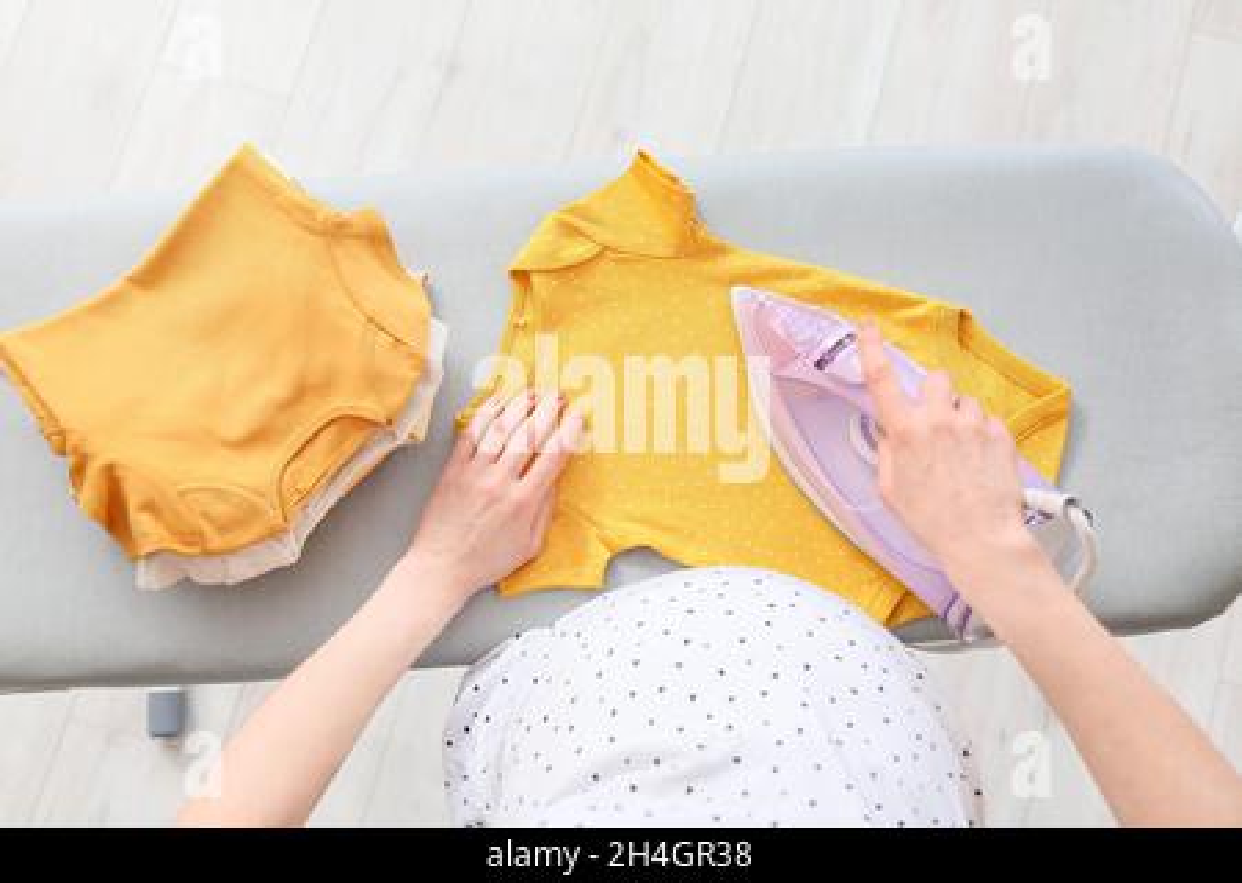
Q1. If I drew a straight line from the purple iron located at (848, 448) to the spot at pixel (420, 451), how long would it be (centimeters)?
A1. 23.9 cm

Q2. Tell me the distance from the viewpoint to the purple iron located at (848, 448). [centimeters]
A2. 110.5 cm

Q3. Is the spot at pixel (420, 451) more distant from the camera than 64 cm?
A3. yes

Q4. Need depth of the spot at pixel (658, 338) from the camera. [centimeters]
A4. 112.5 cm

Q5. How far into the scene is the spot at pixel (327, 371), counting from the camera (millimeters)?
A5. 1081 mm

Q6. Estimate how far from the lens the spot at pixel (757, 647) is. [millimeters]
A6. 994 mm

